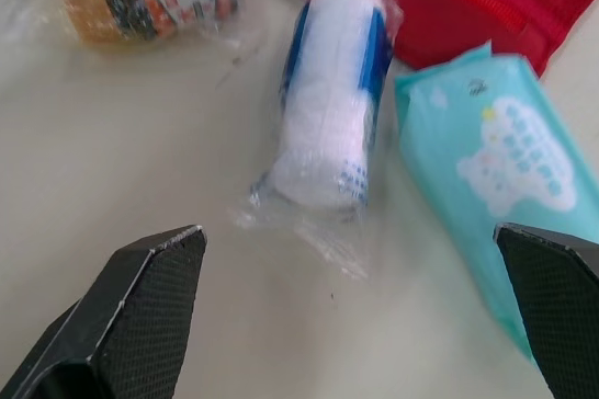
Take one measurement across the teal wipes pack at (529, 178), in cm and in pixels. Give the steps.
Physical size ≈ 5.0 cm
Edges: (447, 228), (578, 149)
Size in pixels = sqrt((578 - 447)^2 + (228 - 149)^2) = 153 px
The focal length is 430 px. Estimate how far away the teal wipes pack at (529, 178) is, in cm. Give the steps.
Distance = focal length * physical size / size in pixels = 430 * 5.0 / 153 = 14.1 cm
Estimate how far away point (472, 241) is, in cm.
13.8
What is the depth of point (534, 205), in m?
0.132
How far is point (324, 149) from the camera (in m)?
0.139
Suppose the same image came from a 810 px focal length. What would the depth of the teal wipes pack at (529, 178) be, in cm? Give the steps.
Distance = focal length * physical size / size in pixels = 810 * 5.0 / 153 = 26.5 cm
